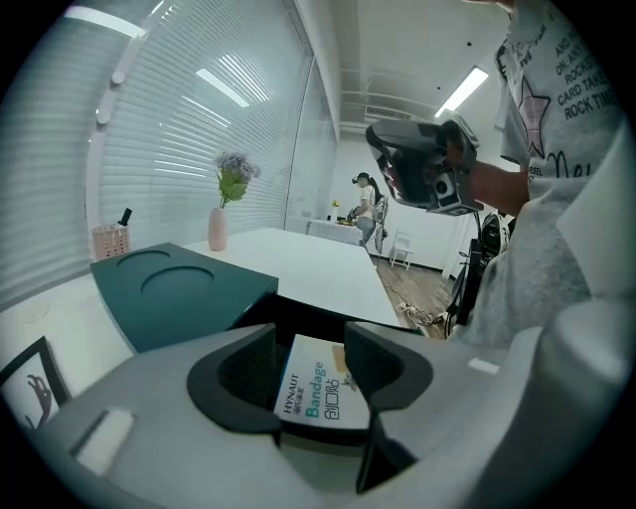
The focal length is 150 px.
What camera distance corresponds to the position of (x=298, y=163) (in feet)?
3.825

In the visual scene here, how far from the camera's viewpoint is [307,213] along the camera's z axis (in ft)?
5.802

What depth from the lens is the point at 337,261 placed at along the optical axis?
1.707 ft

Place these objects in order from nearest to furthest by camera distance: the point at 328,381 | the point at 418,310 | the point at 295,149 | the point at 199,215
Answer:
the point at 328,381, the point at 199,215, the point at 295,149, the point at 418,310

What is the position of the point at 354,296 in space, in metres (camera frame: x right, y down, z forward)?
(0.083, 0.095, 0.307)

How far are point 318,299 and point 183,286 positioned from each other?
217 millimetres

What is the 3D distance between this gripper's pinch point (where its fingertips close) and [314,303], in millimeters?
157

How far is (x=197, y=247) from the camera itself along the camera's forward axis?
410 mm

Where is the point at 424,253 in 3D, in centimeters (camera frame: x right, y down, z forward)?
(273.0, 0.8, 324.1)

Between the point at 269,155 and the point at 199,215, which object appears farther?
the point at 269,155

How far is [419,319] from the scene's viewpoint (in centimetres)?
145.7

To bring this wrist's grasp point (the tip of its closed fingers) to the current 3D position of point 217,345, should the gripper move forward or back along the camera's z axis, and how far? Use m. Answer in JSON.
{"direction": "back", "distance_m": 0.057}

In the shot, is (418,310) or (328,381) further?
(418,310)

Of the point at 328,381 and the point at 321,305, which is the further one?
the point at 321,305

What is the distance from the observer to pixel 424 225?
3.117 m

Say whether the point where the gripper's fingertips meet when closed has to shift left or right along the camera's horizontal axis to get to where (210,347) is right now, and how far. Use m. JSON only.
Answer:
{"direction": "left", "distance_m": 0.053}

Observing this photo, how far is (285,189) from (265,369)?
1.145 metres

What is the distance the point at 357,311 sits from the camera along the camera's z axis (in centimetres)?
25.7

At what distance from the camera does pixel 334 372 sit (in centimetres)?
11.6

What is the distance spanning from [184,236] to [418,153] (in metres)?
0.625

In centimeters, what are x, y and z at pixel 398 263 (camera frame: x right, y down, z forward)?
(206.4, 27.8, 339.8)

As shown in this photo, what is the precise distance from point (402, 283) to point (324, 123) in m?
2.762

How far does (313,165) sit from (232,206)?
4.382 ft

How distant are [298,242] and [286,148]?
28.66 inches

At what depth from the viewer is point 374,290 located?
346 mm

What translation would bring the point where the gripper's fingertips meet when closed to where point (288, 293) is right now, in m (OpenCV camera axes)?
(-0.059, 0.026, 0.169)

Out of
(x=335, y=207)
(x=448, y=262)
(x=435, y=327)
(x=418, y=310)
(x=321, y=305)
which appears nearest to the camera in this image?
(x=321, y=305)
